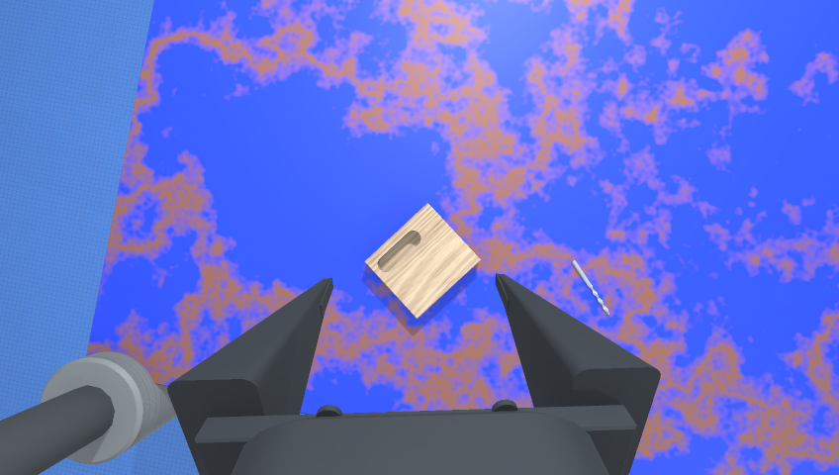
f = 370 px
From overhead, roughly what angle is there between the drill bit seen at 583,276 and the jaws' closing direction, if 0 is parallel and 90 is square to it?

58°

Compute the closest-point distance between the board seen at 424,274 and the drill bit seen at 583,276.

8 cm

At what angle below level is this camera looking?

88°

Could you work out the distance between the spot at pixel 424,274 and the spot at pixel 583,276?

14 cm

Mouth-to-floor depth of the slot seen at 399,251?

1 cm

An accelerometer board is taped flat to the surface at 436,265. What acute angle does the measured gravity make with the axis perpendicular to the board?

0°

